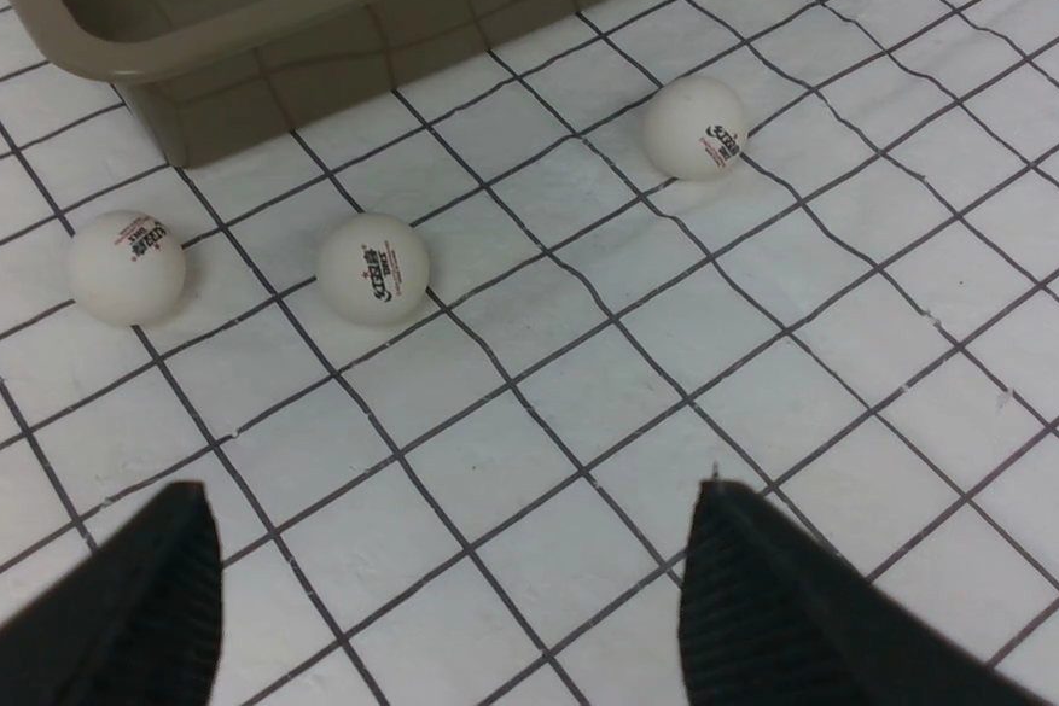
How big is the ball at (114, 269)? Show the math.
True size ≈ 3.9 cm
Endpoints: (68, 269), (186, 269)
Apparent size = 186 − 68 = 118 px
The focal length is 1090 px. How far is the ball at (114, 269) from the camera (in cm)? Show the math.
Depth = focal length × true size ÷ apparent size = 1090 × 3.9 ÷ 118 = 36.0 cm
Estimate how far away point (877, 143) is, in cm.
45.7
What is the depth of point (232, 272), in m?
0.406
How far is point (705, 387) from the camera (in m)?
0.386
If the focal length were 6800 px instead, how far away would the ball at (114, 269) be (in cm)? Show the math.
Depth = focal length × true size ÷ apparent size = 6800 × 3.9 ÷ 118 = 224.7 cm
